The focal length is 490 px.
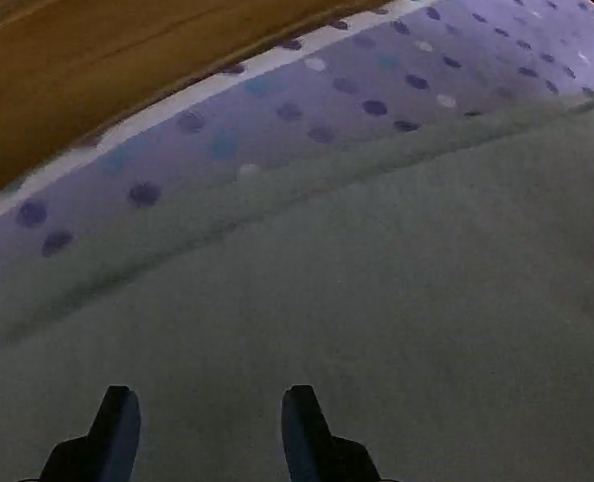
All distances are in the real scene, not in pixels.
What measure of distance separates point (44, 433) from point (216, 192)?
0.12 m

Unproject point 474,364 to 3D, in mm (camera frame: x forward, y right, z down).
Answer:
(184, 72, 47)

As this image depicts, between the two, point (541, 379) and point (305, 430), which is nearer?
point (305, 430)

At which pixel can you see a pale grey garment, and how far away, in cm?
(373,311), 19.5 cm

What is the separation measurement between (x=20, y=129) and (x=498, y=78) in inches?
10.73

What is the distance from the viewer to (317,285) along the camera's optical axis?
0.20m

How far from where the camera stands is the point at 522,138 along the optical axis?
0.831 ft

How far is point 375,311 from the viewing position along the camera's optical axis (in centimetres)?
19.5

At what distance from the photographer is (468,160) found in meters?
0.24

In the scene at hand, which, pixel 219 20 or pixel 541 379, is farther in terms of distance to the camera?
pixel 219 20

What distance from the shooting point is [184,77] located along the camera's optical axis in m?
0.25

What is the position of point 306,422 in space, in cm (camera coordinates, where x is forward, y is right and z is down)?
(10.2, 0.3, 3.9)

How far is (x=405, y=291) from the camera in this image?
20.1cm

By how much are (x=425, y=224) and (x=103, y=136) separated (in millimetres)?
156

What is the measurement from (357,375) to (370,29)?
0.708 feet

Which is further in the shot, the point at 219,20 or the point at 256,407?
the point at 219,20

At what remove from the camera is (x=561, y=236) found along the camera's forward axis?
0.22 meters

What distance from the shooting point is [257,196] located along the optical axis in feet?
0.70
